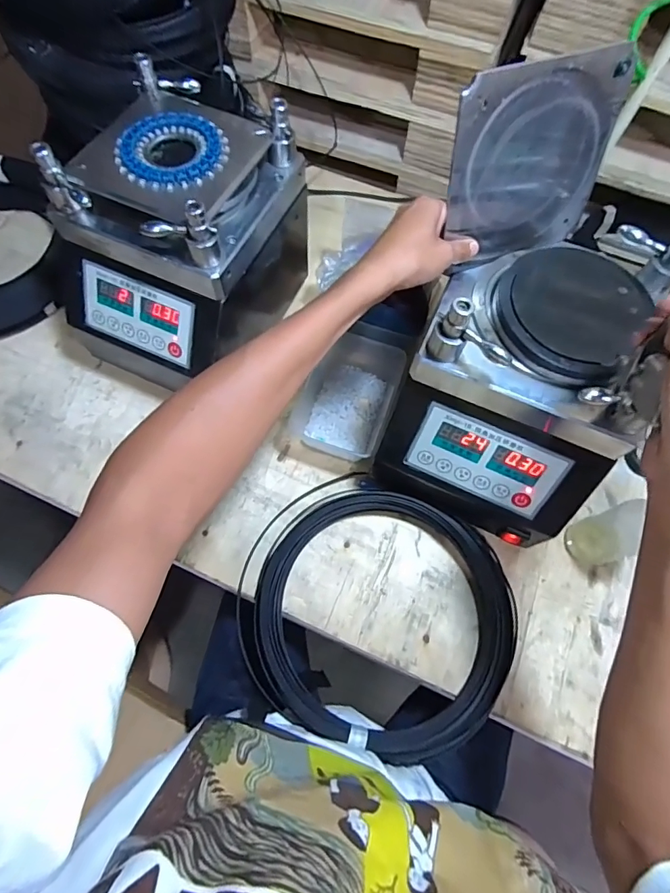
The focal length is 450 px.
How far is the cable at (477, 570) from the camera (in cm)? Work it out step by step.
Endpoints: (245, 563), (506, 678)
Actual size ≈ 33.8 cm
Size in the image = sqrt((506 - 245)^2 + (678 - 563)^2) = 285 px
Distance from the camera = focal length * actual size / size in the image = 450 * 33.8 / 285 = 53.4 cm
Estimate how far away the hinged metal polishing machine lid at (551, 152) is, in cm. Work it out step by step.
Endpoints: (631, 43), (475, 261)
Actual size ≈ 25.2 cm
Size in the image = sqrt((631 - 475)^2 + (261 - 43)^2) = 268 px
Distance from the camera = focal length * actual size / size in the image = 450 * 25.2 / 268 = 42.3 cm
